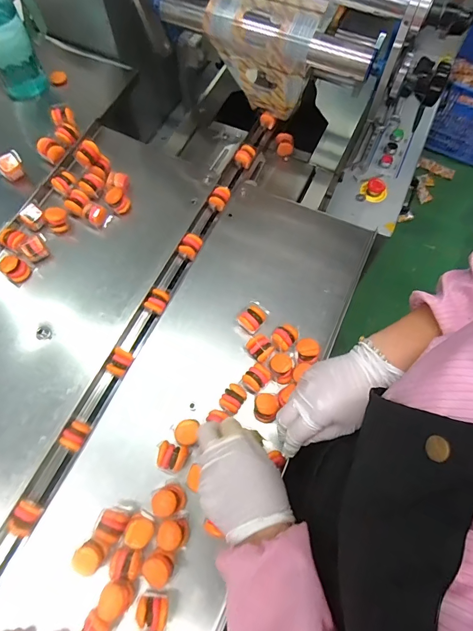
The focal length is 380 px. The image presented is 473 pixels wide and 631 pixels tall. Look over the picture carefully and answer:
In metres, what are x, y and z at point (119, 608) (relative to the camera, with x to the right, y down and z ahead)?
(-0.118, 0.297, 0.380)

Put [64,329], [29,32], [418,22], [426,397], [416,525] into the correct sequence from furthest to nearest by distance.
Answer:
[29,32], [64,329], [418,22], [426,397], [416,525]

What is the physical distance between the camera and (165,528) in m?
0.405

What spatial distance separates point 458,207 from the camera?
5.122 ft

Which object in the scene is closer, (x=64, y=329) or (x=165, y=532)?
(x=165, y=532)

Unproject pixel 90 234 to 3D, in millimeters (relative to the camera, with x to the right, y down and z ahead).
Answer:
(-230, -127, 591)

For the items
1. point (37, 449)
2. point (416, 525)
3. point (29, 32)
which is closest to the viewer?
point (416, 525)

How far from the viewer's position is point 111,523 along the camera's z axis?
0.406m

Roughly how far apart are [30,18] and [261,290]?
21.78 inches

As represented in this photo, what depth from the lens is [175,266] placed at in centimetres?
60.4

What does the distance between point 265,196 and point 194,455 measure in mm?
406

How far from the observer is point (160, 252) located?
0.601 m

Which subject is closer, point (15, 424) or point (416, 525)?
point (416, 525)

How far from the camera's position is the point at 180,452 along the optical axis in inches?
17.30

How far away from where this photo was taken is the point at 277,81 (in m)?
0.556

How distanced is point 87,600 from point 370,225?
856 millimetres

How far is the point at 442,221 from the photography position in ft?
4.861

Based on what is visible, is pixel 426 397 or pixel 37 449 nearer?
pixel 426 397

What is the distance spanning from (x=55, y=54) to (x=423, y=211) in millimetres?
1360

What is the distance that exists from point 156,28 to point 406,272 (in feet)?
3.767

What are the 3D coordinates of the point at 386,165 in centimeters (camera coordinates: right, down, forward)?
(34.2, -34.0, 85.3)

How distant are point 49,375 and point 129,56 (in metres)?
0.657

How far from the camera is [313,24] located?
47.4 centimetres
